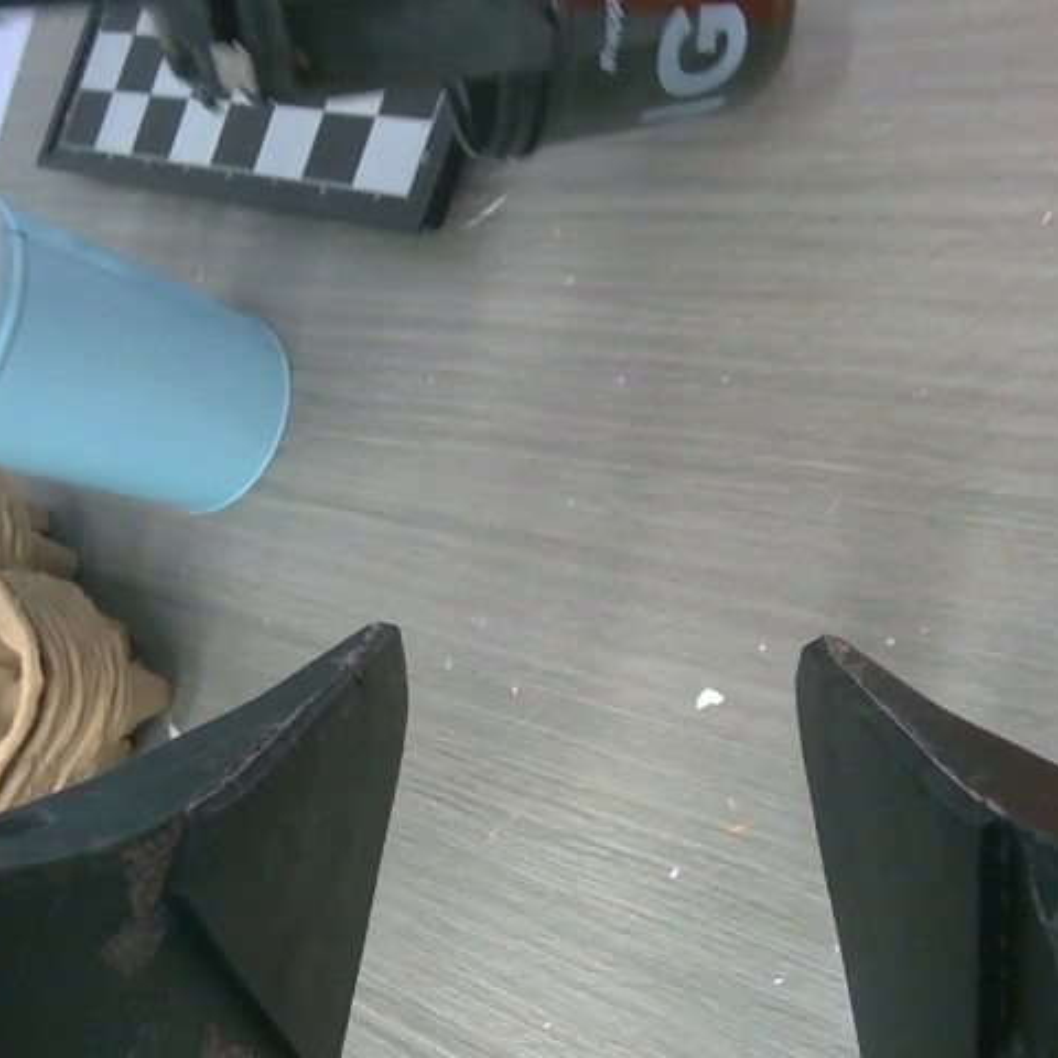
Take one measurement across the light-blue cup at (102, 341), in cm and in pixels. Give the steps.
Real span ≈ 9.6 cm
Endpoints: (48, 476), (133, 265)
Apparent span = √((133 − 48)² + (476 − 265)²) = 227 px
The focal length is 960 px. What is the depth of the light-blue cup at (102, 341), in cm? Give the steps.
Depth = focal length × real span / apparent span = 960 × 9.6 / 227 = 40.6 cm
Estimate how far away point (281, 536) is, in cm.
45.6
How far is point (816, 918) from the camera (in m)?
0.316
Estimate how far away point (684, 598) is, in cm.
35.7
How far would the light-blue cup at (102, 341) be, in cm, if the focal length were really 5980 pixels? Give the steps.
Depth = focal length × real span / apparent span = 5980 × 9.6 / 227 = 252.9 cm
